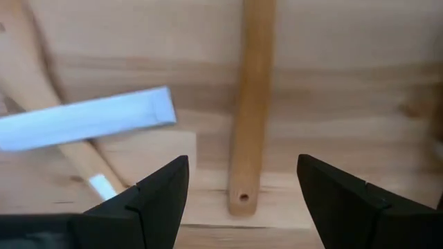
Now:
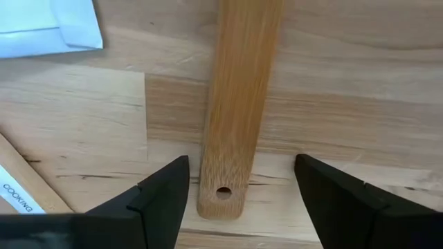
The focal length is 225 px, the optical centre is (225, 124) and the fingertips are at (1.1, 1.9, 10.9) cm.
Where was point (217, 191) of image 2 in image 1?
[239, 197]
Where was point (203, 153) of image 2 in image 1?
[230, 174]
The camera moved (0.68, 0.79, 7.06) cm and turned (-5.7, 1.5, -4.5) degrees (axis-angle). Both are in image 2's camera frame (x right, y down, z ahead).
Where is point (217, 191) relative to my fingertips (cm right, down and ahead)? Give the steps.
Match in image 1: (239, 197)
Lens distortion: small
With the camera's turn undone = (239, 197) rotated by (5.7, -1.5, 4.5) degrees = (228, 174)
Shift in y = 174 - 191 = -17 px
Pixels from centre = 174 - 124 = 50 px
Depth = (focal length · move down - pixels from centre · move ahead) / shift = (225 · 0.79 - 50 · 7.06) / (-17) = (177.75 - 353) / (-17) = -175.25 / (-17) = 10.3 cm
Right of the camera = (x - centre x) · depth / focal length = (217 - 225) · 10.3 / 225 = -0.4 cm
Down from the camera = (y - centre y) · depth / focal length = (191 - 124) · 10.3 / 225 = 3.1 cm
Offset = (right, down, depth) - fingertips = (-0.4, 3.1, 10.3) - (1.1, 1.9, 10.9) = (-1.5, 1.2, -0.6) cm
Would the fingertips close on that exact spot? yes
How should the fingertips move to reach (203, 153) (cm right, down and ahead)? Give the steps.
Match in image 1: (230, 174)
Lens distortion: small
With the camera's turn undone = (230, 174) rotated by (5.7, -1.5, 4.5) degrees = (221, 151)
Shift in x = 221 - 203 = 18 px
Pixels from centre = 221 - 225 = -4 px
Depth = (focal length · move right - pixels from centre · move ahead) / shift = (225 · 0.68 - (-4) · 7.06) / 18 = (153 - (-28.24)) / 18 = 181.24 / 18 = 10.1 cm
Right of the camera = (x - centre x) · depth / focal length = (203 - 225) · 10.1 / 225 = -1.0 cm
Down from the camera = (y - centre y) · depth / focal length = (153 - 124) · 10.1 / 225 = 1.3 cm
Offset = (right, down, depth) - fingertips = (-1.0, 1.3, 10.1) - (1.1, 1.9, 10.9) = (-2.1, -0.6, -0.8) cm
Would the fingertips close on that exact spot? maybe
